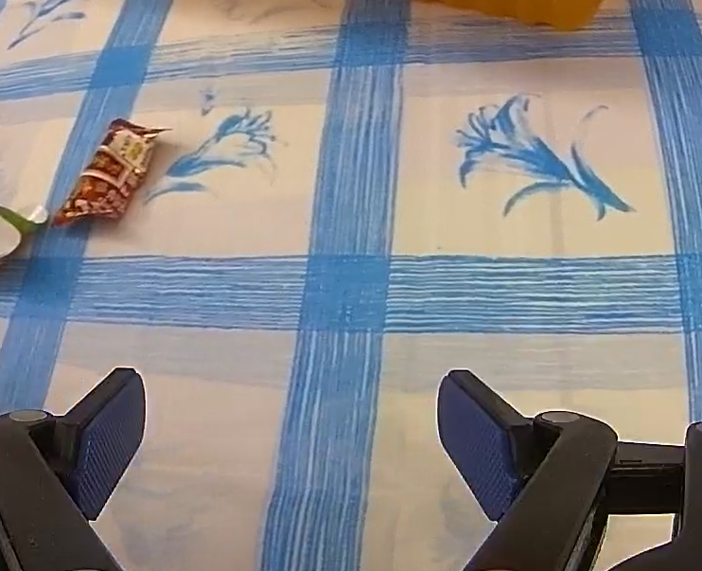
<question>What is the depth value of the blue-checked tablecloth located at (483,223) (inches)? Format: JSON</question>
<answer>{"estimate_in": 9.1}</answer>
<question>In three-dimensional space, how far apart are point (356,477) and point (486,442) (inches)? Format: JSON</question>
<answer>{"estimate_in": 3.9}</answer>
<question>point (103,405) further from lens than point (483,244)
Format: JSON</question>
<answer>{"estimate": false}</answer>
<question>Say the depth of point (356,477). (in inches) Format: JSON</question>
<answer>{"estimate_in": 7.9}</answer>
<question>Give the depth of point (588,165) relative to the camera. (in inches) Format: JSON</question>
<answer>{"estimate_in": 9.1}</answer>
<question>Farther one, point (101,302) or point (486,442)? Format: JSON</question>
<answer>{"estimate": "point (101,302)"}</answer>
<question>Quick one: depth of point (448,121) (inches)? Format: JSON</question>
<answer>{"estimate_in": 9.9}</answer>
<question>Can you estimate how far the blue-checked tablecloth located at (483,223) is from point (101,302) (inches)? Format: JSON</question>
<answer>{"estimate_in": 5.4}</answer>
